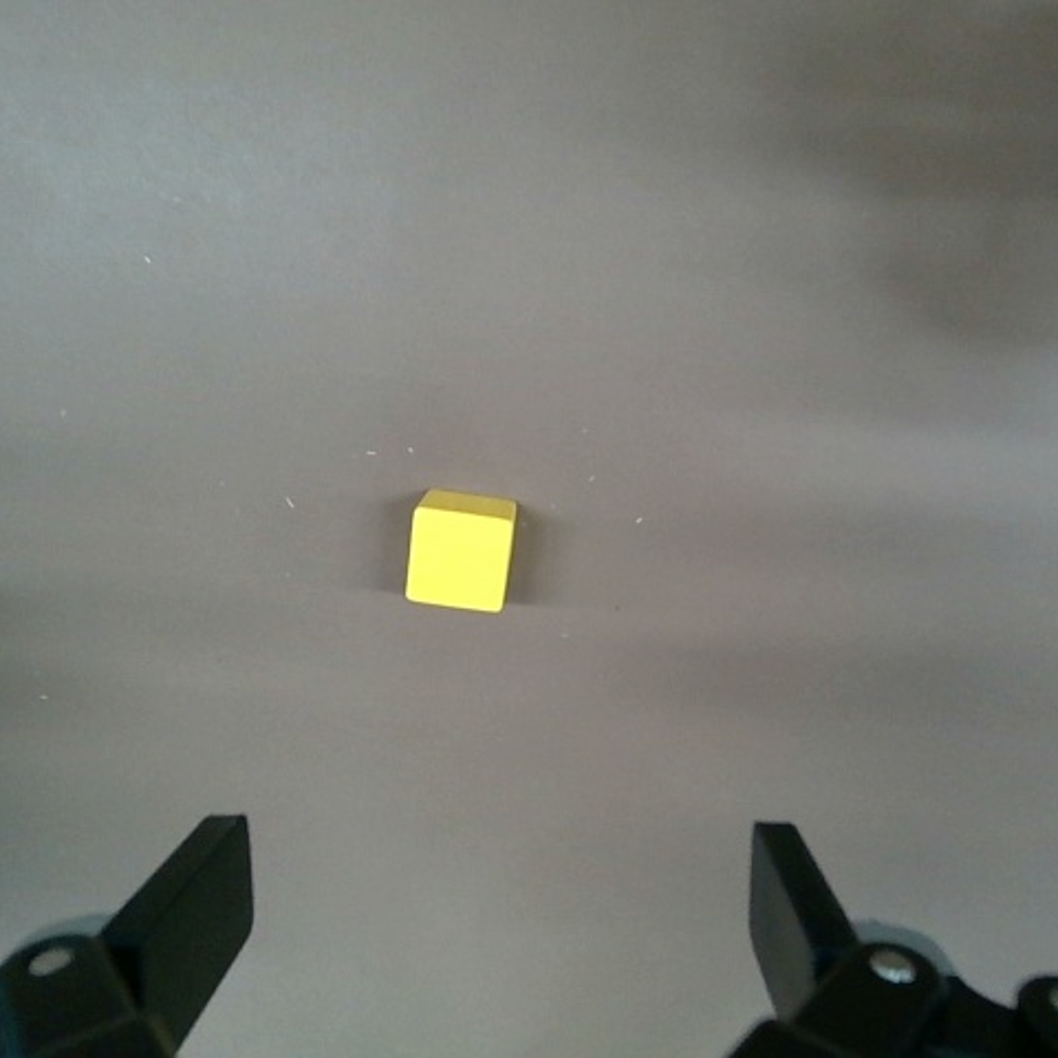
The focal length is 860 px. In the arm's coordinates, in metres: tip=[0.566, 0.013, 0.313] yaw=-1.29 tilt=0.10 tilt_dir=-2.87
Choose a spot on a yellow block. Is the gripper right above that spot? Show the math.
Yellow block: at (459, 556)
Where the gripper would land: (540, 518)
Offset right in the picture ~ -0.040 m
Offset up in the picture ~ -0.008 m
Picture right, in the arm's axes = (cos(yaw), sin(yaw)) = (cos(-1.29), sin(-1.29)) = (0.277, -0.961)
Picture up, in the arm's axes = (-sin(yaw), cos(yaw)) = (0.961, 0.277)
Move = offset right * picture right + offset up * picture up = -0.040 * (0.277, -0.961) + (-0.008) * (0.961, 0.277) = (-0.019, 0.036) m
Goal = tip + move = (0.566, 0.013) + (-0.019, 0.036) = (0.547, 0.049) m
Distance to move = sqrt((-0.019)**2 + 0.036**2) = 0.041 m
Lined up (within 0.02 m)? 0.041 >= 0.02, so no
